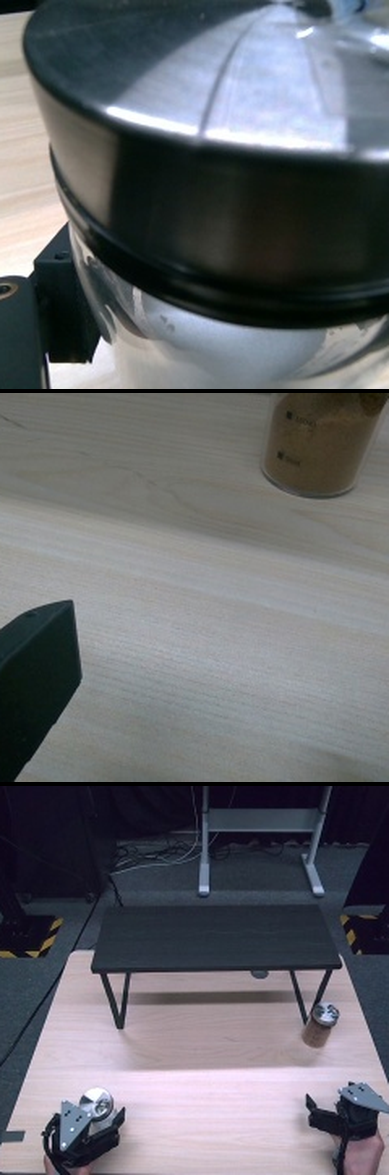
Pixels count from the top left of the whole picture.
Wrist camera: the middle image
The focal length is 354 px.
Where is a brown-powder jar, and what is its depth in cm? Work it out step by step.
Pixel: (318, 442)
Endpoints: (266, 446), (368, 446)
Apparent size = 368 - 266 = 102 px
Physical size ≈ 5.6 cm
Depth = focal length * physical size / apparent size = 354 * 5.6 / 102 = 19.4 cm
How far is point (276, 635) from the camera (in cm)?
14.2
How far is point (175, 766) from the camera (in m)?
0.108
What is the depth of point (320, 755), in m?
0.112
